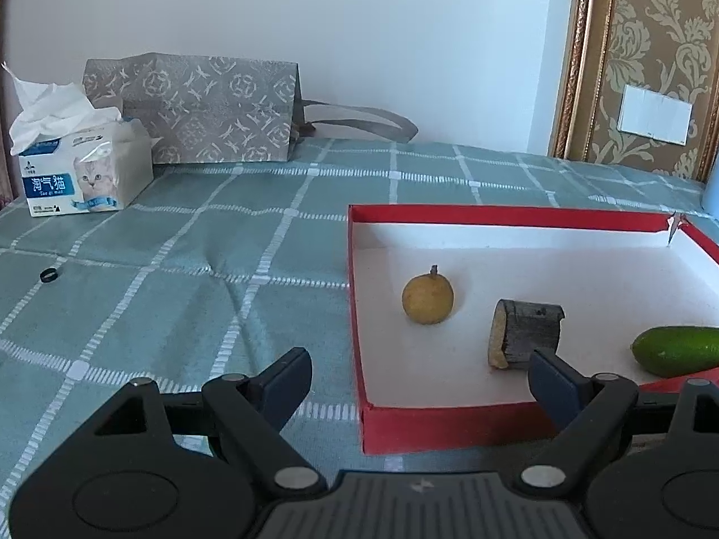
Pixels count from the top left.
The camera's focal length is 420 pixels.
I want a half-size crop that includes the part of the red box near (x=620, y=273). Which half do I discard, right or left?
left

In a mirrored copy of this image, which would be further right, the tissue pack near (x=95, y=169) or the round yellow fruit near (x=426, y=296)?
the tissue pack

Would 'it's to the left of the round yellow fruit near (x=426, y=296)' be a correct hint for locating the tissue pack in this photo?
yes

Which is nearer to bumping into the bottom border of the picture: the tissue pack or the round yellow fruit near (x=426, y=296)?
the round yellow fruit

